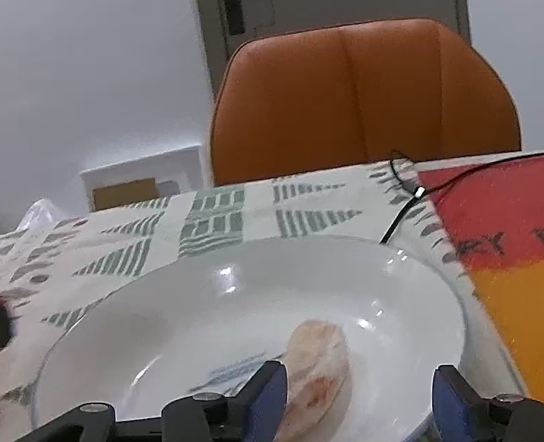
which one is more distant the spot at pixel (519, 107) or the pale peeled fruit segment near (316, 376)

the spot at pixel (519, 107)

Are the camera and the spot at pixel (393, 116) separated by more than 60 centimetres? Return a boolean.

true

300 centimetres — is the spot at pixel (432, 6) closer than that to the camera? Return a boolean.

true

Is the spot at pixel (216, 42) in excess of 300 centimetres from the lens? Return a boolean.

false

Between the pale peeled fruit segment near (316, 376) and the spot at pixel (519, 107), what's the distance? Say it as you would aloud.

one hundred thirty-seven centimetres

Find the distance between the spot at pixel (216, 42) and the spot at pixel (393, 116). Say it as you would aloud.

one hundred two centimetres

